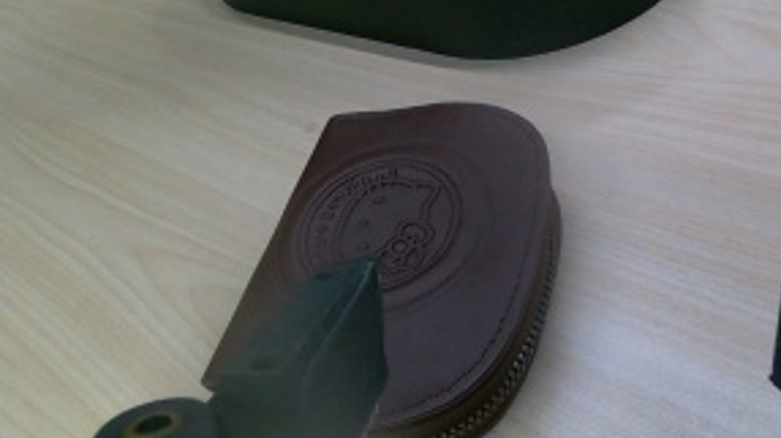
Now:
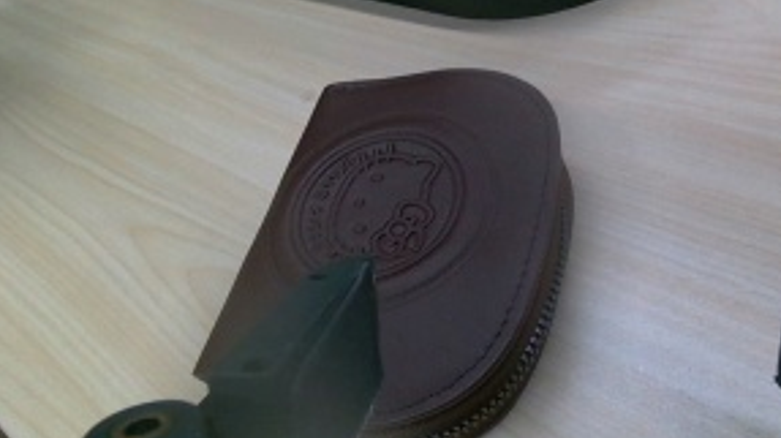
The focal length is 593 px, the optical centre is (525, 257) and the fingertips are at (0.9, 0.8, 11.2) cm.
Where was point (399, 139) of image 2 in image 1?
[400, 165]
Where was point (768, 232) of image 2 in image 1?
[740, 252]
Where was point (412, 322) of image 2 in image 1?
[413, 330]
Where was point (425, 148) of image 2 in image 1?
[425, 173]
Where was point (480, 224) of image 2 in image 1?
[476, 242]
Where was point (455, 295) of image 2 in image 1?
[453, 305]
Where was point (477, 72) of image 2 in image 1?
[472, 105]
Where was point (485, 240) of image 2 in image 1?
[481, 256]
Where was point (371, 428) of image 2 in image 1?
[375, 427]
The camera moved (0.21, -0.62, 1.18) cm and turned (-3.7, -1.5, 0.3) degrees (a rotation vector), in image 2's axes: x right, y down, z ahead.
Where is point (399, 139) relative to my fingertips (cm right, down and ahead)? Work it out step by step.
Match in image 1: (400, 165)
Lens distortion: small
Without the rotation = (400, 165) rotated by (3.7, 1.5, -0.3) degrees = (414, 127)
Disparity in x = 414 − 399 = 15 px
Pixels from centre = 414 − 525 = -111 px
Depth = (focal length × move right − pixels from centre × move ahead) ÷ disparity = (593 × 0.21 − (-111) × 1.18) ÷ 15 = (124.53 − (-130.98)) ÷ 15 = 255.51 ÷ 15 = 17.0 cm
Right of the camera = (x − centre x) × depth ÷ focal length = (399 − 525) × 17.0 ÷ 593 = -3.6 cm
Down from the camera = (y − centre y) × depth ÷ focal length = (139 − 257) × 17.0 ÷ 593 = -3.4 cm
Offset = (right, down, depth) − fingertips = (-3.6, -3.4, 17.0) − (0.9, 0.8, 11.2) = (-4.5, -4.2, 5.8) cm
Would closing now pinch that exact spot? no
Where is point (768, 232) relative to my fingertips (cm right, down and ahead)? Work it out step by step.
Match in image 1: (740, 252)
Lens distortion: small
Without the rotation = (740, 252) rotated by (3.7, 1.5, -0.3) degrees = (758, 212)
Disparity in y = 212 − 232 = -20 px
Pixels from centre = 212 − 257 = -45 px
Depth = (focal length × move down − pixels from centre × move ahead) ÷ disparity = (593 × (-0.62) − (-45) × 1.18) ÷ (-20) = (-367.66 − (-53.1)) ÷ (-20) = -314.56 ÷ (-20) = 15.7 cm
Right of the camera = (x − centre x) × depth ÷ focal length = (768 − 525) × 15.7 ÷ 593 = 6.4 cm
Down from the camera = (y − centre y) × depth ÷ focal length = (232 − 257) × 15.7 ÷ 593 = -0.7 cm
Offset = (right, down, depth) − fingertips = (6.4, -0.7, 15.7) − (0.9, 0.8, 11.2) = (5.5, -1.5, 4.5) cm
Would closing now pinch that exact spot? no
